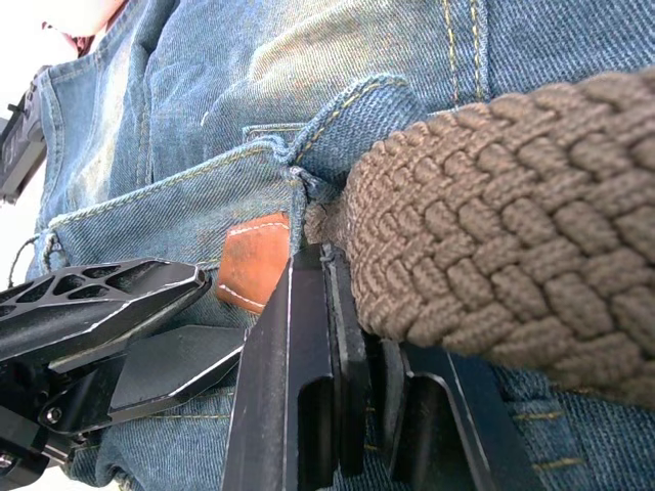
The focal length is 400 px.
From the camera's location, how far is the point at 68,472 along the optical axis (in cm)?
14.3

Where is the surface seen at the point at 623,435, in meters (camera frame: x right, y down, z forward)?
(0.050, 0.032, 0.066)

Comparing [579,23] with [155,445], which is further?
[155,445]

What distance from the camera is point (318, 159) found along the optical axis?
9.3cm

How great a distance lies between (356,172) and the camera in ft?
0.25

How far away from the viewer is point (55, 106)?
1.139 feet

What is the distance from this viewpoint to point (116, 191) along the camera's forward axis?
0.685 ft

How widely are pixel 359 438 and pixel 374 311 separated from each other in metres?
0.02

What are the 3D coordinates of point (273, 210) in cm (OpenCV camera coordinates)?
(-1.6, -0.9, 11.9)

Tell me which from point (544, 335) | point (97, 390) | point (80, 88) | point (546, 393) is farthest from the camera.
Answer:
point (80, 88)

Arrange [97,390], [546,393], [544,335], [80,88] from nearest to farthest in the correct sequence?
[544,335]
[546,393]
[97,390]
[80,88]

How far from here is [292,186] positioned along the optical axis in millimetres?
99

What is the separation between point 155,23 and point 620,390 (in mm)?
284

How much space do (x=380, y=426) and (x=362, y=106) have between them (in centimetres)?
6.3

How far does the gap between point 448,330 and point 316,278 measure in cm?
2.7

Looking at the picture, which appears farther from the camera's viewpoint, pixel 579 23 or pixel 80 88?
pixel 80 88

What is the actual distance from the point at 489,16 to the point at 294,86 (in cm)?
5.9

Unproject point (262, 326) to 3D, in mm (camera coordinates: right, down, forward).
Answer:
(-11, 14, 68)

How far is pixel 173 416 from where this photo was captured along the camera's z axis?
123mm

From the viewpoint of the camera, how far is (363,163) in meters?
0.07

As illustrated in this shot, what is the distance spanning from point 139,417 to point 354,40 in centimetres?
13.2

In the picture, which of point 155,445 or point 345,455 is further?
point 155,445

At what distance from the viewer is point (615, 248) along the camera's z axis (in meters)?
0.05
